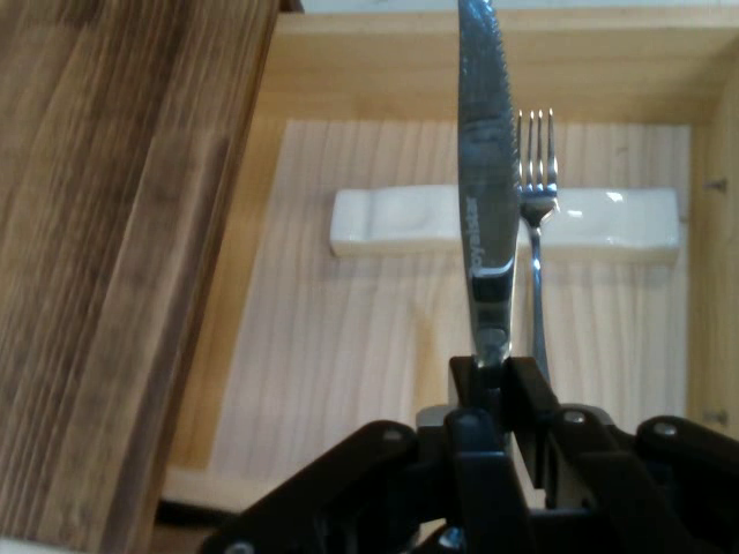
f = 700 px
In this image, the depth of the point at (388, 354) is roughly 0.44 m.
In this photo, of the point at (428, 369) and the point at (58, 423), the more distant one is the point at (428, 369).
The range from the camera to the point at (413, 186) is 0.46 m.
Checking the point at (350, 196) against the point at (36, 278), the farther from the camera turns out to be the point at (350, 196).
